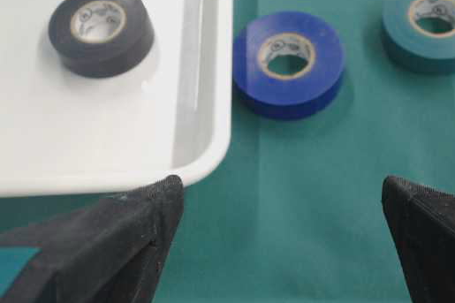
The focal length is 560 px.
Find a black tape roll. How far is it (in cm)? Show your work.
Location: (101, 29)
Edge pixels: (58, 53), (145, 9)
Size in the image = √((145 - 58)² + (53 - 9)²) = 97 px
Actual size ≈ 6.4 cm
Distance from the camera = focal length × actual size / size in the image = 560 × 6.4 / 97 = 36.9 cm
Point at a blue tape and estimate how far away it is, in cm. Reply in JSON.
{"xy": [274, 95], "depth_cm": 34.8}
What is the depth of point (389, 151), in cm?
34.5
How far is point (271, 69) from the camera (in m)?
0.378
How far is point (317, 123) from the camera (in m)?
0.358
